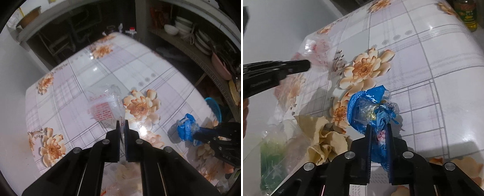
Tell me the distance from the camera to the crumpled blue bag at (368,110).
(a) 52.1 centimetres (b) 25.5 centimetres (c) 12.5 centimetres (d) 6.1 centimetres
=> c
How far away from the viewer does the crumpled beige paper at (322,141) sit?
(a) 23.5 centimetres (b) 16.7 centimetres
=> b
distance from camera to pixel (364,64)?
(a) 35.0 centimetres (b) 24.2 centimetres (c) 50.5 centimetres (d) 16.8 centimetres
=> b
